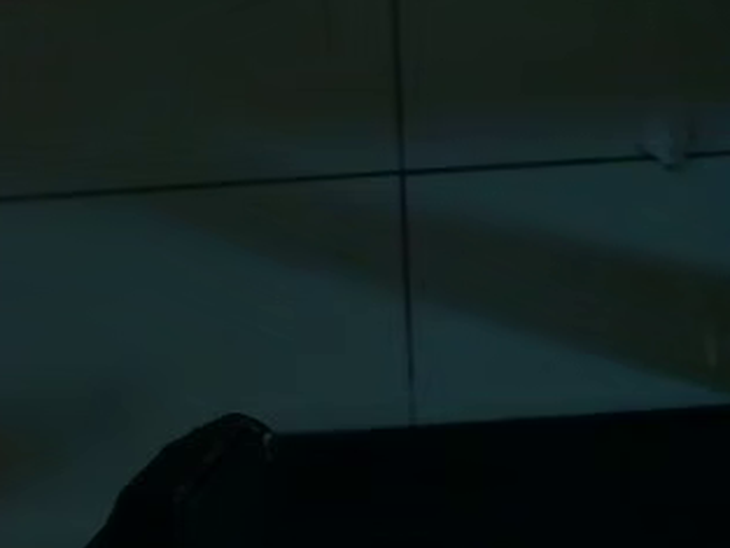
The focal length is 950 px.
| measured depth of pixel (467, 12) | 79.3 centimeters |
| depth to pixel (495, 364) | 69.2 centimeters |
| straight-line distance pixel (402, 367) to pixel (658, 399) | 18.8 centimeters |
| depth at pixel (658, 399) | 67.1 centimeters |
| viewer distance to pixel (500, 332) | 69.9 centimeters |
